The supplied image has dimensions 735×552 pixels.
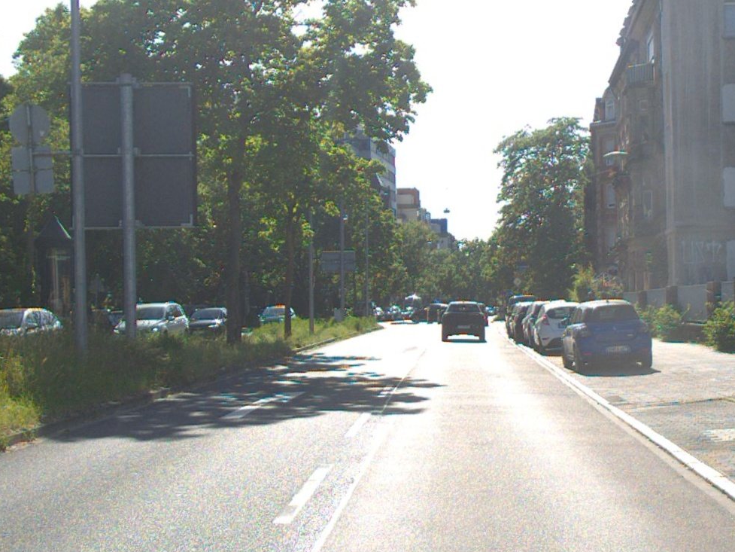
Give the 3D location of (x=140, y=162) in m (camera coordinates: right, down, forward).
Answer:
(-4.47, -2.14, 24.72)

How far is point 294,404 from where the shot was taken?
1847 cm

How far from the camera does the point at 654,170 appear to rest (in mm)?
61239

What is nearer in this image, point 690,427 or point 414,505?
point 414,505

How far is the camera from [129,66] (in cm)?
2889

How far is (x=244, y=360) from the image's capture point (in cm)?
2815

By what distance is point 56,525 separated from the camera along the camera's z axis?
8555 millimetres

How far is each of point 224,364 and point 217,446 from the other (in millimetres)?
13242

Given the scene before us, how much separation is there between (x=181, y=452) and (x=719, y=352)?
20608mm

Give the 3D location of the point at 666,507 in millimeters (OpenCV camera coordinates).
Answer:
(2292, 1701, 9151)

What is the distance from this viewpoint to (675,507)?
9.09m

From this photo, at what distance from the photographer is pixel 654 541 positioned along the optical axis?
789 centimetres

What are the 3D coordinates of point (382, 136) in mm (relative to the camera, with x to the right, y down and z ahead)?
(404, -3390, 31294)

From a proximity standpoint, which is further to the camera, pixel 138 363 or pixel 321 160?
pixel 321 160

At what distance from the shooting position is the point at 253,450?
12.6m

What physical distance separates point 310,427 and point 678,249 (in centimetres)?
4197

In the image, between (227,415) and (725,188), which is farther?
(725,188)

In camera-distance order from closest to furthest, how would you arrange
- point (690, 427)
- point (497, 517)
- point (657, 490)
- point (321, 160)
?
1. point (497, 517)
2. point (657, 490)
3. point (690, 427)
4. point (321, 160)

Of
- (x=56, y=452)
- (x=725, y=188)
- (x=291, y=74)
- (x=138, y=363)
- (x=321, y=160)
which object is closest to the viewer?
(x=56, y=452)

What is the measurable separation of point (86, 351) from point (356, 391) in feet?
15.6

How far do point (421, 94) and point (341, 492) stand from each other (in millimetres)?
25230

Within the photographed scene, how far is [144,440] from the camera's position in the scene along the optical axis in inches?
540

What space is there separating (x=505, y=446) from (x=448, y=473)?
7.21 feet
